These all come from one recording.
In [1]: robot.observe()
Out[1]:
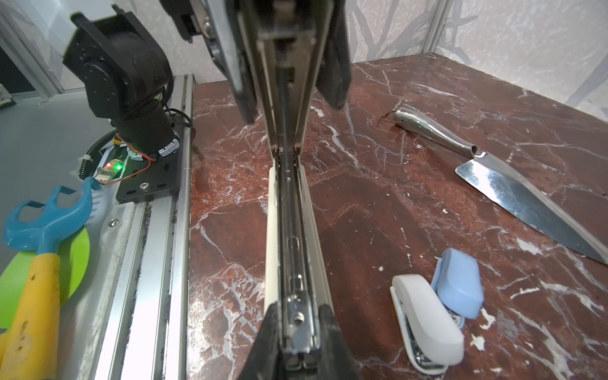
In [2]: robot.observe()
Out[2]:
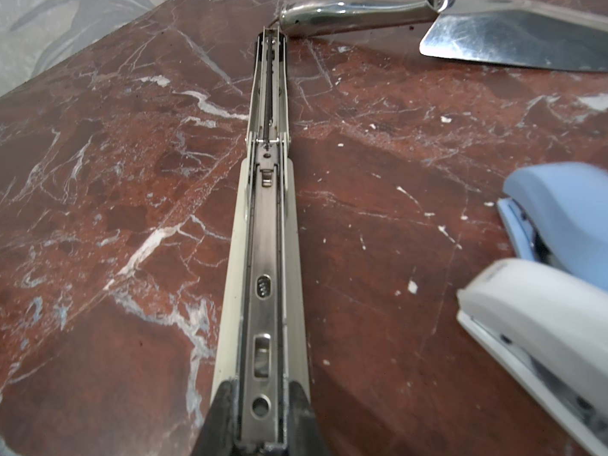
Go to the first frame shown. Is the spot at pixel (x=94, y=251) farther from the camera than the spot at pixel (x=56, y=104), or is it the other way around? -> The spot at pixel (x=56, y=104).
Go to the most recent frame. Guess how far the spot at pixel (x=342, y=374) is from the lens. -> 117 millimetres.
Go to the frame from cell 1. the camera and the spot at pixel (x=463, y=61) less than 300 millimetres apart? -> No.
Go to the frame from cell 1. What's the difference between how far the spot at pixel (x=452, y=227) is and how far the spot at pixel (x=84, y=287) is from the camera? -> 41 millimetres.
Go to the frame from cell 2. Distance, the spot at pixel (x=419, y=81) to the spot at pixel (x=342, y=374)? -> 198 millimetres.
